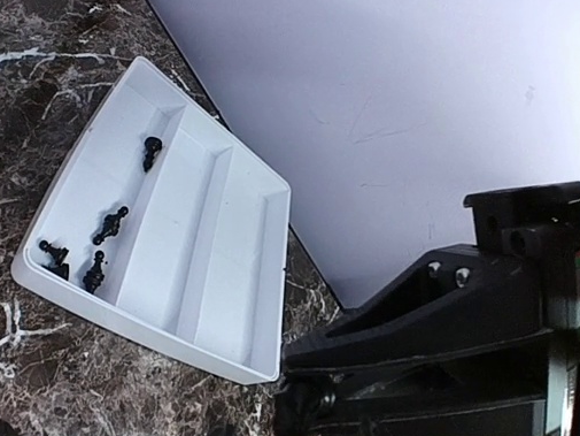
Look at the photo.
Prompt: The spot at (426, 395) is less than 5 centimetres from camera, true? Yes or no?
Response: No

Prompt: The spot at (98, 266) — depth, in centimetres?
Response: 29.4

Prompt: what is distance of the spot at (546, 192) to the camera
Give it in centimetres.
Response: 10.5

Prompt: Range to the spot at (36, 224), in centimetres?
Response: 23.6

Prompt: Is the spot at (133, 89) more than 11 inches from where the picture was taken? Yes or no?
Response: Yes

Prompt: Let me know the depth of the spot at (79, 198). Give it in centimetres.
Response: 31.3

